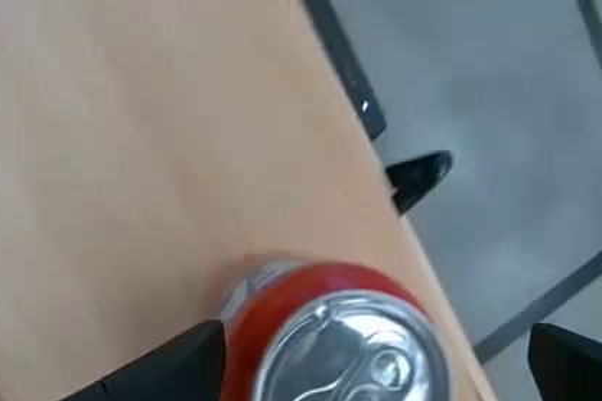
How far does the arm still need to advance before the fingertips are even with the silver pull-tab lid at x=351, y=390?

Approximately 0.006 m.

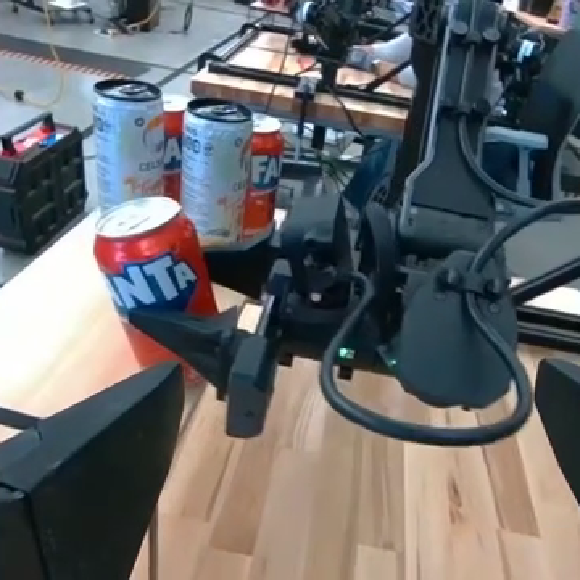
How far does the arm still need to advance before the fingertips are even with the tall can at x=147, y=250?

Approximately 0.205 m.

